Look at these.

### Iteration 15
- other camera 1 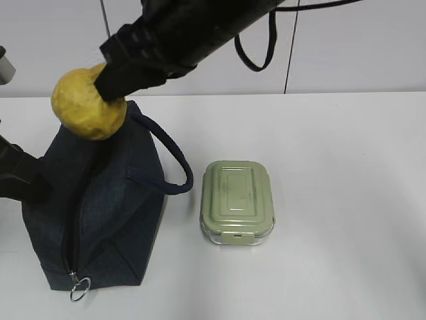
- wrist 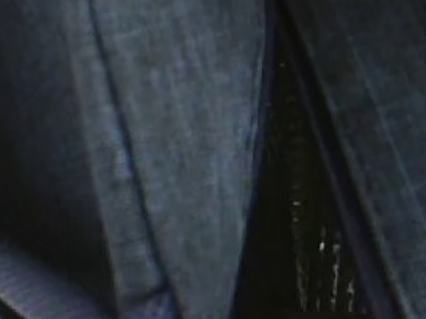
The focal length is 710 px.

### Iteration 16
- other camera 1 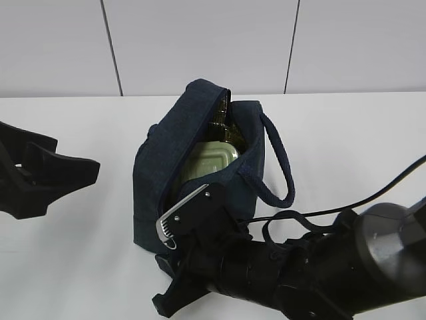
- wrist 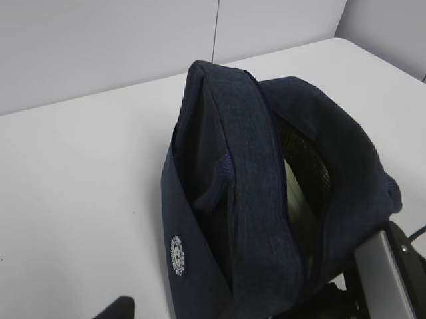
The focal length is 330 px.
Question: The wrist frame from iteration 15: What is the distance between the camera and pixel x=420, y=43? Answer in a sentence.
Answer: I'd say 113mm.

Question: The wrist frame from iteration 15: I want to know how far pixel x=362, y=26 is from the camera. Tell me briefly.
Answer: Close to 111mm.

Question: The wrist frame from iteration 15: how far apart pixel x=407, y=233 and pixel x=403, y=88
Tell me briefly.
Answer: ~22mm

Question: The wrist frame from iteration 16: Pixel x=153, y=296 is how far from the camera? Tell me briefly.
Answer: Around 295mm.

